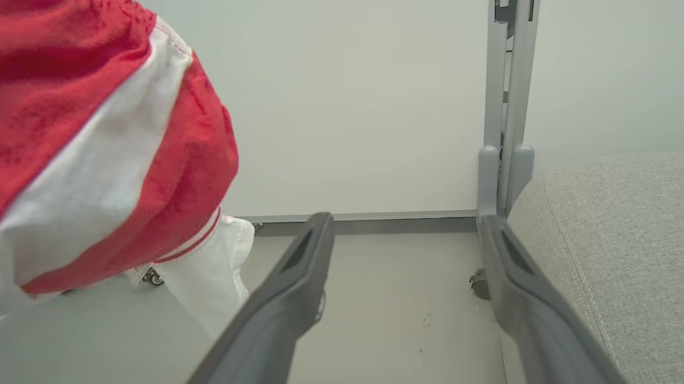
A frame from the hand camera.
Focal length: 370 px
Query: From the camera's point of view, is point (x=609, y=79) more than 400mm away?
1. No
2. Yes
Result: 2.
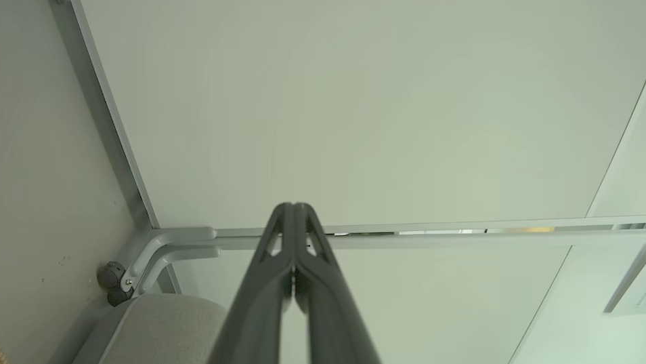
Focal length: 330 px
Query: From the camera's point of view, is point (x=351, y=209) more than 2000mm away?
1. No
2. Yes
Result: 1.
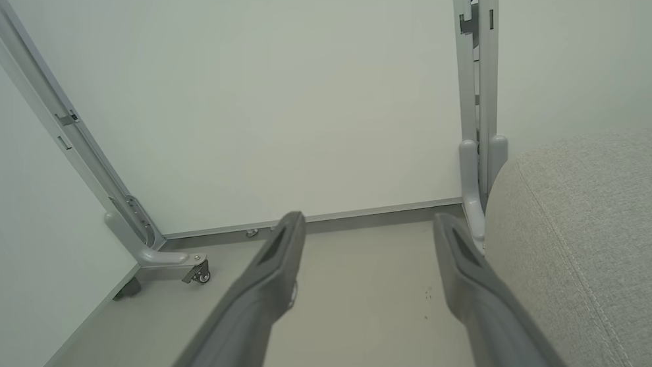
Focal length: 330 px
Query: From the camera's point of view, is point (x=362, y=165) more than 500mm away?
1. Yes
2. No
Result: 1.
